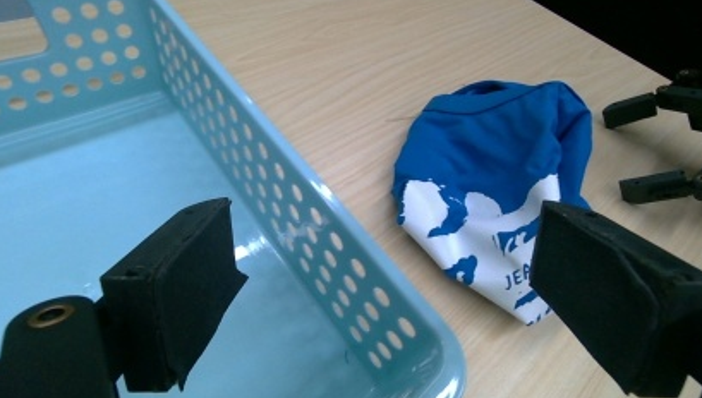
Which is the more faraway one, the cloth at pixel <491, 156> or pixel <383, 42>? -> It's pixel <383, 42>.
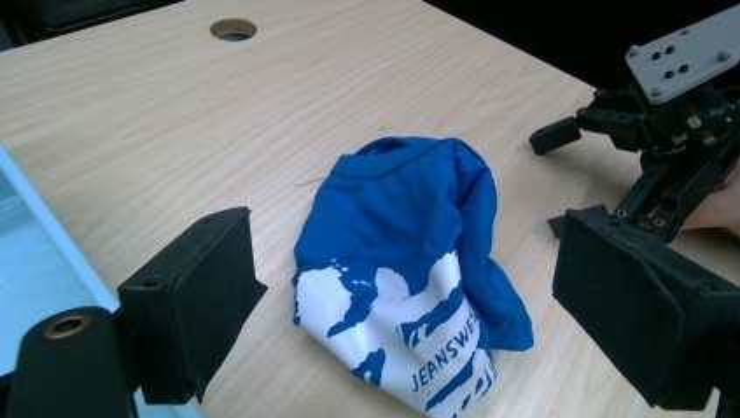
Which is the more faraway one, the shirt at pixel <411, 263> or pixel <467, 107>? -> It's pixel <467, 107>.
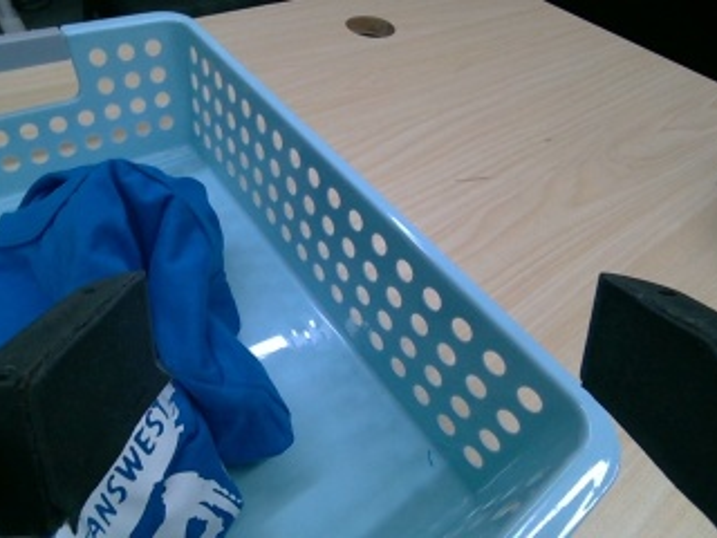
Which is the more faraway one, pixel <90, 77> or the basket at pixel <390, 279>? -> It's pixel <90, 77>.
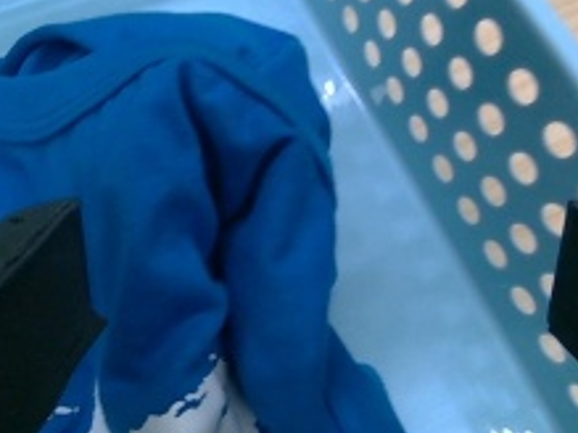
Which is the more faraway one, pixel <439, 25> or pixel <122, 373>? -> It's pixel <439, 25>.
